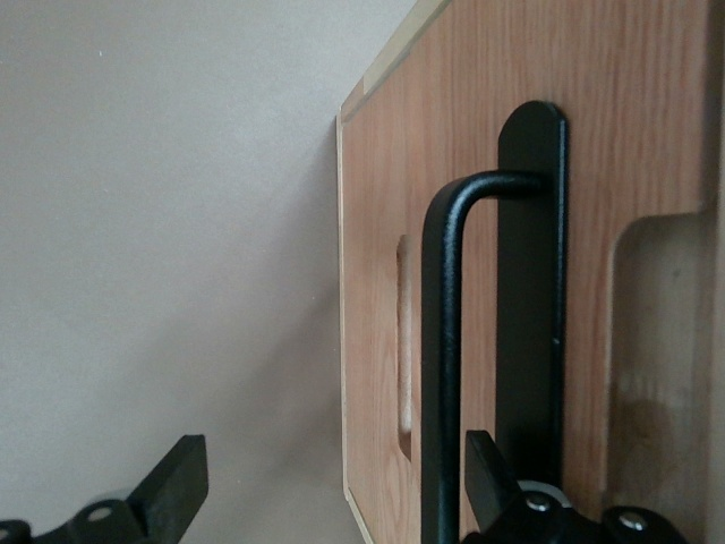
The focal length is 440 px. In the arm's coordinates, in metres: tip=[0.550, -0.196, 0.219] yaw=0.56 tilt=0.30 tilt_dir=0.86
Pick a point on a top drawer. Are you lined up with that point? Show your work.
Top drawer: pixel (476, 136)
Going straight down, the gripper lands at: (279, 324)
Gap right in the image: about 0.052 m
Gap up in the image: about 0.103 m
Image right, in the arm's axes = (cos(yaw), sin(yaw)) = (cos(0.56), sin(0.56)) = (0.847, 0.531)
Image up, in the arm's axes = (-sin(yaw), cos(yaw)) = (-0.531, 0.847)
Move = gap right * image right + gap up * image up = 0.052 * (0.847, 0.531) + 0.103 * (-0.531, 0.847) = (-0.011, 0.115) m
New position = tip + move = (0.550, -0.196) + (-0.011, 0.115) = (0.539, -0.081) m
Length of the move = sqrt((-0.011)^2 + 0.115^2) = 0.116 m
Lined up (within 0.02 m)? 0.116 >= 0.02, so no
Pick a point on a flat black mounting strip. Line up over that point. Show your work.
Flat black mounting strip: pixel (532, 285)
Going straight down, the gripper lands at: (279, 324)
Gap right in the image: about 0.048 m
Gap up in the image: about 0.052 m
Image right, in the arm's axes = (cos(yaw), sin(yaw)) = (cos(0.56), sin(0.56)) = (0.847, 0.531)
Image up, in the arm's axes = (-sin(yaw), cos(yaw)) = (-0.531, 0.847)
Move = gap right * image right + gap up * image up = 0.048 * (0.847, 0.531) + 0.052 * (-0.531, 0.847) = (0.013, 0.070) m
New position = tip + move = (0.550, -0.196) + (0.013, 0.070) = (0.563, -0.126) m
Length of the move = sqrt(0.013^2 + 0.070^2) = 0.071 m
Lined up before the move (within 0.02 m)? 0.071 >= 0.02, so no
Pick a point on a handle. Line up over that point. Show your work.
Handle: pixel (448, 341)
Going straight down, the gripper lands at: (279, 324)
Gap right in the image: about 0.019 m
Gap up in the image: about 0.039 m (measured in the arm's xy plane; from this camera angle, the point appears below the landing spot)
Image right, in the arm's axes = (cos(yaw), sin(yaw)) = (cos(0.56), sin(0.56)) = (0.847, 0.531)
Image up, in the arm's axes = (-sin(yaw), cos(yaw)) = (-0.531, 0.847)
Move = gap right * image right + gap up * image up = 0.019 * (0.847, 0.531) + 0.039 * (-0.531, 0.847) = (-0.005, 0.043) m
New position = tip + move = (0.550, -0.196) + (-0.005, 0.043) = (0.545, -0.153) m
Length of the move = sqrt((-0.005)^2 + 0.043^2) = 0.043 m
Lined up before the move (within 0.02 m)? 0.043 >= 0.02, so no
